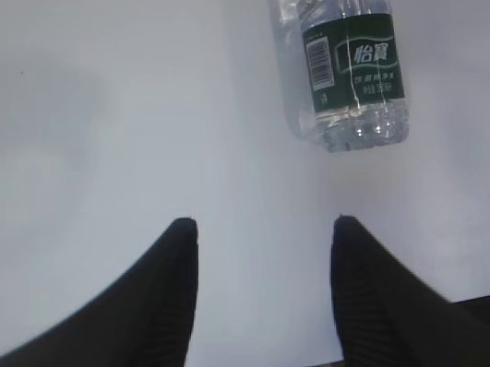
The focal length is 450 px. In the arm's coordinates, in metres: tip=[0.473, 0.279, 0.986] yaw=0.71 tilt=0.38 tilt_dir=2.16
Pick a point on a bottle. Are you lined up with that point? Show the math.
Bottle: at (343, 3)
Going straight down, the gripper lands at: (247, 176)
Offset right in the picture ≈ 0.058 m
Offset up in the picture ≈ 0.112 m
Picture right, in the arm's axes = (cos(yaw), sin(yaw)) = (cos(0.71), sin(0.71)) = (0.758, 0.652)
Picture up, in the arm's axes = (-sin(yaw), cos(yaw)) = (-0.652, 0.758)
Move = offset right × picture right + offset up × picture up = 0.058 × (0.758, 0.652) + 0.112 × (-0.652, 0.758) = (-0.029, 0.123) m
Goal = tip + move = (0.473, 0.279) + (-0.029, 0.123) = (0.444, 0.402) m
Distance to move = √((-0.029)² + 0.123²) = 0.126 m
Lined up (within 0.02 m)? 0.126 ≥ 0.02, so no
